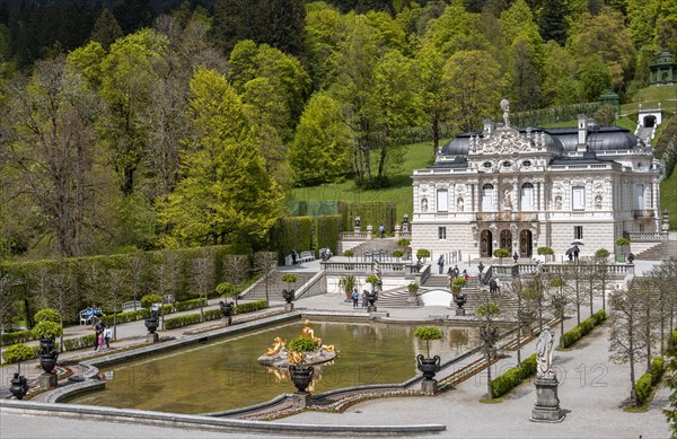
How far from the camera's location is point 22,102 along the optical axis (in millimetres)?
56250

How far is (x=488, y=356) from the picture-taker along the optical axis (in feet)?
96.5

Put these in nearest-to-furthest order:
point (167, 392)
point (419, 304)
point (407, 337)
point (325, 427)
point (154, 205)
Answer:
1. point (325, 427)
2. point (167, 392)
3. point (407, 337)
4. point (419, 304)
5. point (154, 205)

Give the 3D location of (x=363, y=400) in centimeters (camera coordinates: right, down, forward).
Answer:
(83, 591, 2909)

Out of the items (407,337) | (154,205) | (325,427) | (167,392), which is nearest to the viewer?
(325,427)

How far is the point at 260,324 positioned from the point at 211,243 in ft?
49.6

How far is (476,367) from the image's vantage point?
3422cm

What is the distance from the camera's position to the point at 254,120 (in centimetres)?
7806

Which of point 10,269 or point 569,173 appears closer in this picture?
point 10,269

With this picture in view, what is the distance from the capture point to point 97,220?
2183 inches

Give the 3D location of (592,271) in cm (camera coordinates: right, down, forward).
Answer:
(1327, 271, 4634)

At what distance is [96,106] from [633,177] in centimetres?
4102

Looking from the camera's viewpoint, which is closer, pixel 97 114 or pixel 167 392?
pixel 167 392

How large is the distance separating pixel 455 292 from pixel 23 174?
26290mm

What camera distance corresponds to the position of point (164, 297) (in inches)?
2037

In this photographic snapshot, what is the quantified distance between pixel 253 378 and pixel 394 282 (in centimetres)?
2571

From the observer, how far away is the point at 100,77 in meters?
78.5

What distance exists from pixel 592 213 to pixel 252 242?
2482 cm

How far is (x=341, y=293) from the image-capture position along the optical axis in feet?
197

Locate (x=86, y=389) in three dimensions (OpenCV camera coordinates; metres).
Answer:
(-8.98, 6.06, 31.62)

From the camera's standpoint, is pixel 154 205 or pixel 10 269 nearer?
pixel 10 269

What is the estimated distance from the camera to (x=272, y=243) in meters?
66.4

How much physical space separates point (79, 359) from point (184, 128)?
2872 centimetres
